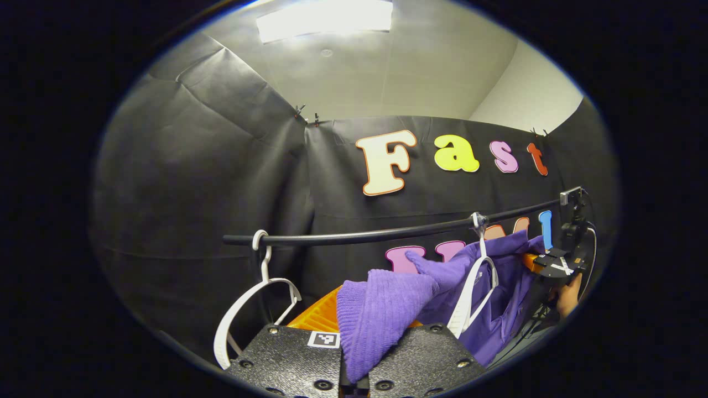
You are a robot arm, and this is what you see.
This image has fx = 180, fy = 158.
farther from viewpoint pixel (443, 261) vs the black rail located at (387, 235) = pixel (443, 261)
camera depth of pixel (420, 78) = 137.0 centimetres
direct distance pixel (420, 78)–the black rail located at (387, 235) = 207.9 centimetres
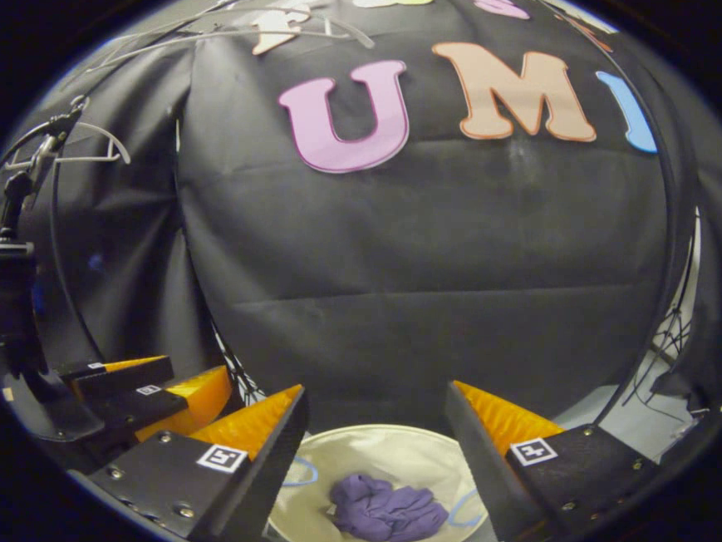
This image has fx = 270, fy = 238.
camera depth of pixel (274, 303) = 58.7 centimetres
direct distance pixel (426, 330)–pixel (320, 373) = 29.8 centimetres
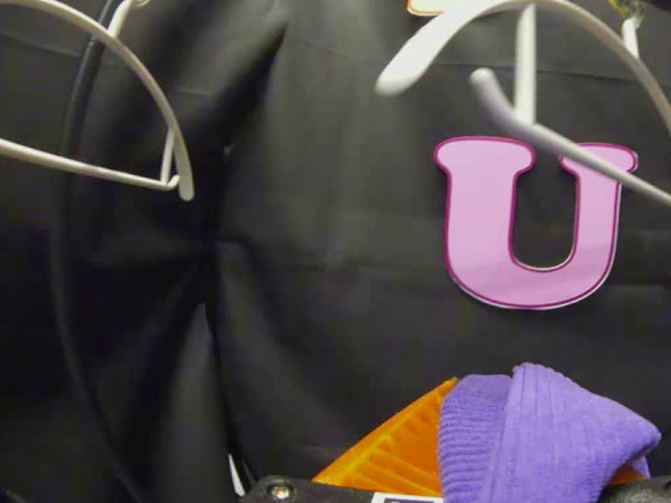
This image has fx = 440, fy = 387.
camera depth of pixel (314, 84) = 63.0 centimetres
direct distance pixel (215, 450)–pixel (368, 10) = 86.1 centimetres
